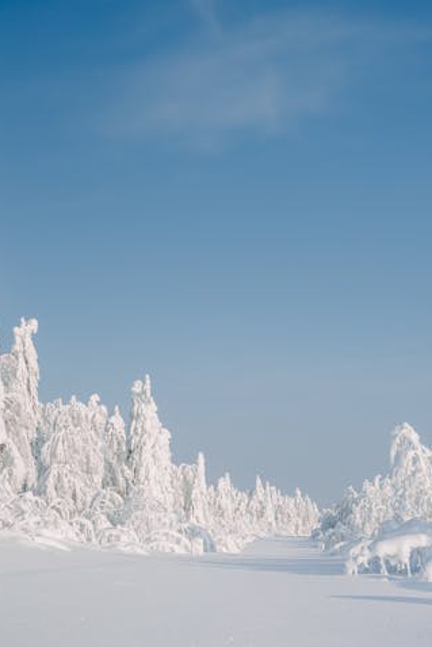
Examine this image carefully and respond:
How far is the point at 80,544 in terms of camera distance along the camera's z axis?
16247mm

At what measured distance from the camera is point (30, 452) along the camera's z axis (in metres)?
30.7

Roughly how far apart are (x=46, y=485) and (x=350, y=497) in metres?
24.5

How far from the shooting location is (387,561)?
1165 cm

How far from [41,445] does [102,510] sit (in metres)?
11.8

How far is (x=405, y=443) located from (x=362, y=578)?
16.2 m

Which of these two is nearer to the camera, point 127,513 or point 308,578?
point 308,578

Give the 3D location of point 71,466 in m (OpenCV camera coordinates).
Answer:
(-7.18, 7.07, 33.59)

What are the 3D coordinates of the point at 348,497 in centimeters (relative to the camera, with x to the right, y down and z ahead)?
(950, 1245, 4845)

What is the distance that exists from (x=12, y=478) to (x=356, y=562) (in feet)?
56.8

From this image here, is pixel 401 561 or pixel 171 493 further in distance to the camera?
pixel 171 493

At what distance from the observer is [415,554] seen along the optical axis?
11564mm

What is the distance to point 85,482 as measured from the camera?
113 ft

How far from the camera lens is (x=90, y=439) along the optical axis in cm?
3790

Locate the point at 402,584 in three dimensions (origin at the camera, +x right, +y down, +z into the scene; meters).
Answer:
(2.31, 3.22, 8.30)

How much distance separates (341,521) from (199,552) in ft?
79.7

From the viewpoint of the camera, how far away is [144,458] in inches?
1527

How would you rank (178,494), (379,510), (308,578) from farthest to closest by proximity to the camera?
(178,494) → (379,510) → (308,578)

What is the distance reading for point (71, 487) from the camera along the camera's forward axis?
107 ft

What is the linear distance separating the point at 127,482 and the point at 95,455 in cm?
294

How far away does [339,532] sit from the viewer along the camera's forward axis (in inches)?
1713

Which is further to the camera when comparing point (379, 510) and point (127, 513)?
point (379, 510)

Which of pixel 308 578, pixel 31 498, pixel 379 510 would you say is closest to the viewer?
pixel 308 578
